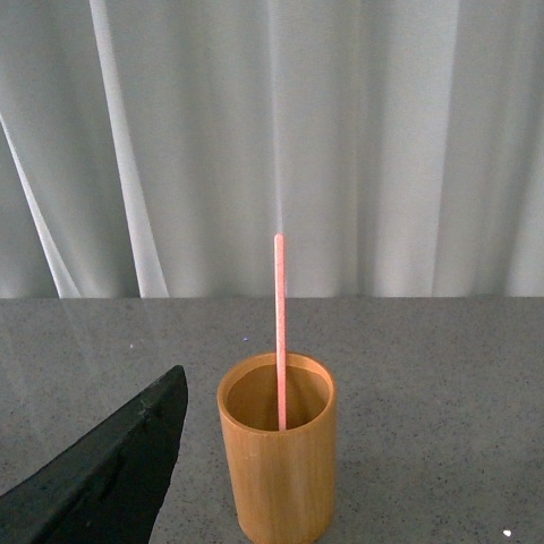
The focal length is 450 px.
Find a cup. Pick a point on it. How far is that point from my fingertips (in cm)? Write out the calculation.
Where the fingertips would meet: pixel (360, 379), depth ≈ 10.0 cm
Cup: pixel (281, 469), depth ≈ 29.3 cm
Ahead = object depth - fingertip depth = 29.3 - 10.0 = 19.3 cm
Right of the fingertips ≈ -3.6 cm
Down from the fingertips ≈ 10.3 cm
Total distance = √(ahead² + right² + down²) = √(19.3² + (-3.6)² + 10.3²) = 22.2 cm
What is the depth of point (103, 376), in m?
0.517
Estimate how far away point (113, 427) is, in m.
0.077
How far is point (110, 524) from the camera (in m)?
0.071
